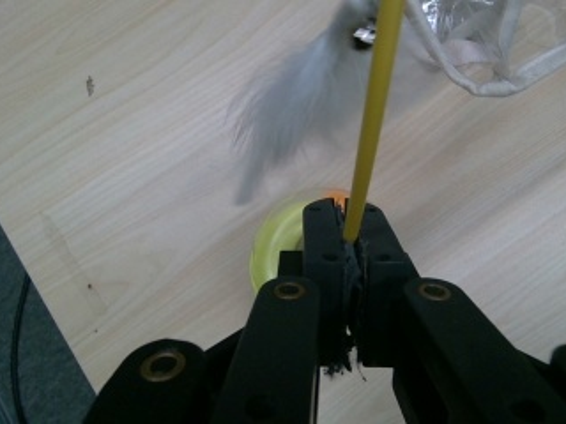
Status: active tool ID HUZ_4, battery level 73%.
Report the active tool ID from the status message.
The active tool ID is HUZ_4.
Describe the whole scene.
A black gripper is holding a thin stick above a pale wood-grain table. A fluffy grey feather lies on the table near a white-edged object with something shiny or clear in it, and a round yellow-green item is partly hidden behind the gripper. Dark flooring with a black cable shows at the lower left.
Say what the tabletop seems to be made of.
Light wood or wood-effect laminate
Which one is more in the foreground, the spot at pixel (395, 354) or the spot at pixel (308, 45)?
The spot at pixel (395, 354).
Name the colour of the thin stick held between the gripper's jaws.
Yellow
